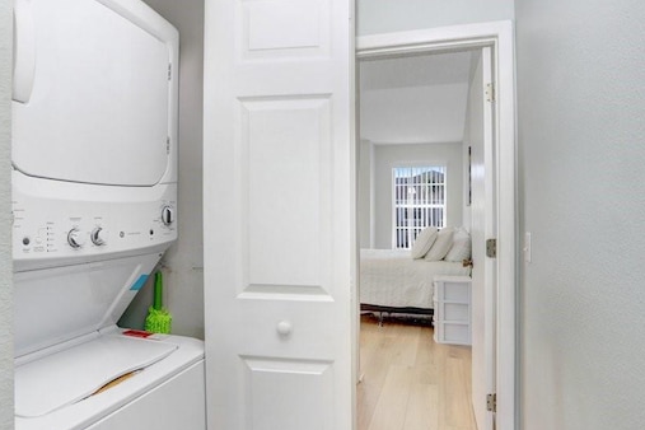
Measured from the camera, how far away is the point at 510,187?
1.84 m

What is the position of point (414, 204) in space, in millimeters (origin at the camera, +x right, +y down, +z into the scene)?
(1802, -218, 8465)

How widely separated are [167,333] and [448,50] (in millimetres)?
1722

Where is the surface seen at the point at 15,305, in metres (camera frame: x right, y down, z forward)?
(-0.77, 0.23, 1.07)

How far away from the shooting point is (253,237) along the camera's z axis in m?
1.42

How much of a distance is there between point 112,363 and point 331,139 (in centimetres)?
93

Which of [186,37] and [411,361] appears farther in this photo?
[411,361]

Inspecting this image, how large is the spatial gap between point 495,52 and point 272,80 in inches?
42.8

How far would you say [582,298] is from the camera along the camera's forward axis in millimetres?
1046

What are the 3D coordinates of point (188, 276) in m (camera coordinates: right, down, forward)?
(-0.51, 0.24, 1.64)

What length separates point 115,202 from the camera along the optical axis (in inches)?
49.1

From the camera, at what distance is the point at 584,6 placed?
1.00 m

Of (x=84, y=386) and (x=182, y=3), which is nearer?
(x=84, y=386)

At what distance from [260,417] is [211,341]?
0.99 ft

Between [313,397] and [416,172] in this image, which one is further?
[416,172]

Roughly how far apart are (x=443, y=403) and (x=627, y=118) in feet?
7.77

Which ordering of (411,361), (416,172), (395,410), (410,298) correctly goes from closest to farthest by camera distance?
(395,410) → (411,361) → (410,298) → (416,172)

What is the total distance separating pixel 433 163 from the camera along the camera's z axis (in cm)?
819

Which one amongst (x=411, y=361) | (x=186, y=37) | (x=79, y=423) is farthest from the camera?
(x=411, y=361)

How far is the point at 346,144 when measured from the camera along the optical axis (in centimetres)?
136

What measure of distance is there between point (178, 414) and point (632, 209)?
1.29 m

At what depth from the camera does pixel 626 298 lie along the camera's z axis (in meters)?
0.81

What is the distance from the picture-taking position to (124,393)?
1078 millimetres
